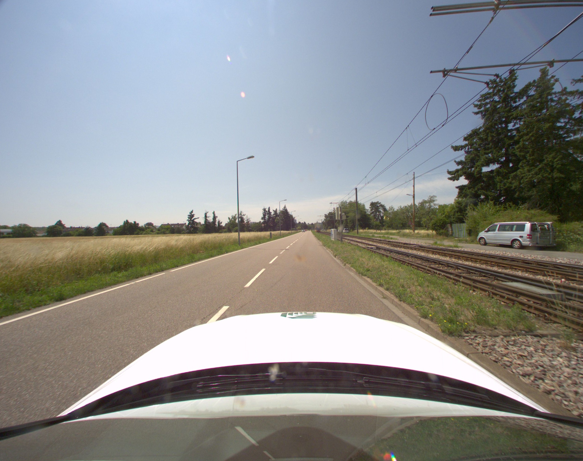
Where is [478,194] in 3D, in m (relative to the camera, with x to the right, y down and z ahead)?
(24.86, -4.66, 29.67)

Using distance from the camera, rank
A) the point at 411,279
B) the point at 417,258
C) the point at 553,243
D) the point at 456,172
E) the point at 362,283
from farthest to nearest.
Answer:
the point at 456,172
the point at 553,243
the point at 417,258
the point at 362,283
the point at 411,279

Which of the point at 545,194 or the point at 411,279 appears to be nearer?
the point at 411,279

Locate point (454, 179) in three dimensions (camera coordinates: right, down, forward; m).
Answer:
(24.53, -7.54, 33.58)

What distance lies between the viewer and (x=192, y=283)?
6.45 m

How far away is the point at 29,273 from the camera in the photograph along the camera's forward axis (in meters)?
5.74

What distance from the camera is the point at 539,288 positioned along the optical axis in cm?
509

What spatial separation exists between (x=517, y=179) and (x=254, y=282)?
28488mm

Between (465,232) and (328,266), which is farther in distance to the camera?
(465,232)

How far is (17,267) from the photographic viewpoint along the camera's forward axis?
5.61 metres

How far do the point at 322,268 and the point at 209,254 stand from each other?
307 inches

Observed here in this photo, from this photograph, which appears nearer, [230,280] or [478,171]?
[230,280]

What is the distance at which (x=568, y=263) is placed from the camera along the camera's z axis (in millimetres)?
8147

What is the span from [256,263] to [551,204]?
89.0 ft

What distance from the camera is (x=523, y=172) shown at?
68.4 ft

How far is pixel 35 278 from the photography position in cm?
577

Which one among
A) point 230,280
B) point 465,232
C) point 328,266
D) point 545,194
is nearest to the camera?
point 230,280

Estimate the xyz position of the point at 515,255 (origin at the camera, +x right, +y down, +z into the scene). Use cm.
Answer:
(1106, 130, 1097)

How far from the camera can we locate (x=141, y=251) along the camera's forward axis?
9.81 m

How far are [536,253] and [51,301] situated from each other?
66.8 feet

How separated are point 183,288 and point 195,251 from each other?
922 centimetres

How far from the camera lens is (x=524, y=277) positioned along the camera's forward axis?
251 inches

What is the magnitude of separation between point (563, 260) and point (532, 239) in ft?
25.4
